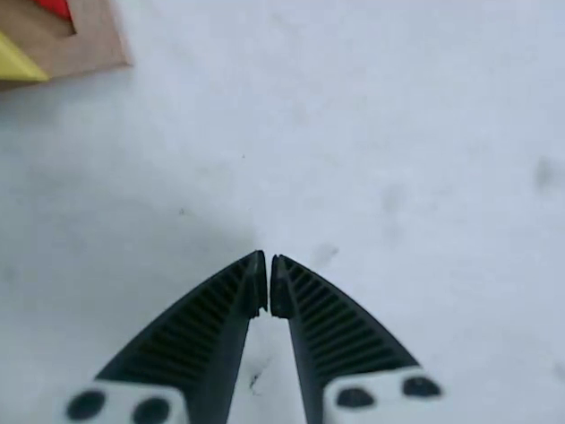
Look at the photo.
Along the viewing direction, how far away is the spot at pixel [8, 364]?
about 0.153 metres
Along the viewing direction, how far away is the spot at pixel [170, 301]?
about 0.151 metres
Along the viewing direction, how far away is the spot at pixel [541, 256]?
about 0.166 metres
